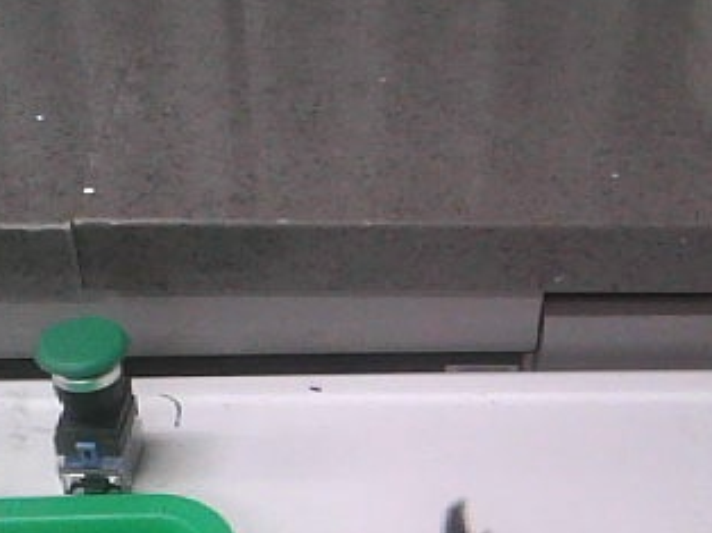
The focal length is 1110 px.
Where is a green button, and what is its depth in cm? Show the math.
Pixel: (78, 345)
Opposite edges: (37, 348), (125, 348)
Apparent size = 125 − 37 = 88 px
True size ≈ 3.6 cm
Distance from the camera = focal length × true size ÷ apparent size = 1110 × 3.6 ÷ 88 = 45.4 cm
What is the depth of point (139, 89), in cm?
63.8
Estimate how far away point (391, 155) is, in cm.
58.2
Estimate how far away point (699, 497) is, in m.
0.51
